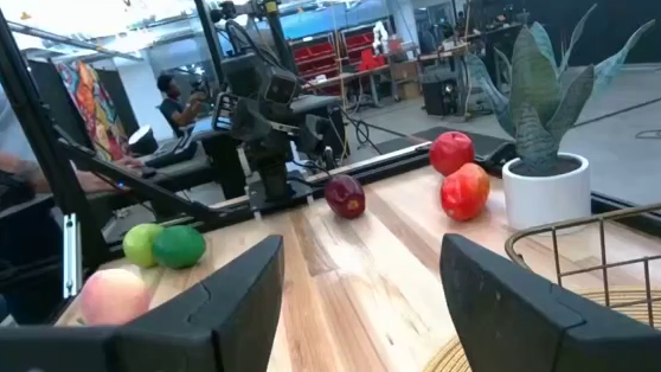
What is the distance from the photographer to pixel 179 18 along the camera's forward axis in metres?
4.564

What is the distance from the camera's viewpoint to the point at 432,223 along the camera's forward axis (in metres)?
0.550

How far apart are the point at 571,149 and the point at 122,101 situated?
15.608 feet

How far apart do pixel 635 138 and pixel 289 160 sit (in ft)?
10.572

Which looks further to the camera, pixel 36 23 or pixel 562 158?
pixel 36 23

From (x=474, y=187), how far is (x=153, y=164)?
109.7 centimetres

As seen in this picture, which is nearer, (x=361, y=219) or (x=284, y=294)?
(x=284, y=294)

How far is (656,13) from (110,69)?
613.0cm

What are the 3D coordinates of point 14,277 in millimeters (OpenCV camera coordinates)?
(-577, 168, 695)

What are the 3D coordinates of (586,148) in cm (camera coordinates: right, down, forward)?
(195.5, -28.4, 292.6)

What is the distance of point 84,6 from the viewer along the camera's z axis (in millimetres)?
4339

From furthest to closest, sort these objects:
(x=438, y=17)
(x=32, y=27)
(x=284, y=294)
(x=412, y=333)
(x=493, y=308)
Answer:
1. (x=438, y=17)
2. (x=32, y=27)
3. (x=284, y=294)
4. (x=412, y=333)
5. (x=493, y=308)

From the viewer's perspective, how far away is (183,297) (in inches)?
2.70

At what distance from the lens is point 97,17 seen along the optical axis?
440.5 cm

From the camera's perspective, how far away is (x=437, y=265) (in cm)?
44.9

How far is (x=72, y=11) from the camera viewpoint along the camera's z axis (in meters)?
4.311

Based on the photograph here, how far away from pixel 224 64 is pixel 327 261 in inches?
13.44

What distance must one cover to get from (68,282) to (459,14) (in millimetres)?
5122

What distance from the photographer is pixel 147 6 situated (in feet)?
14.684

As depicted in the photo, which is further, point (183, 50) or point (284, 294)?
point (183, 50)

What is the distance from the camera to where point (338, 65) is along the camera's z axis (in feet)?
16.366

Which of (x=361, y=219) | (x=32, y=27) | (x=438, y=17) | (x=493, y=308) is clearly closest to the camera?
(x=493, y=308)

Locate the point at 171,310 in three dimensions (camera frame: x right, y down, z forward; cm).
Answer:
(-2.6, 2.1, 6.4)
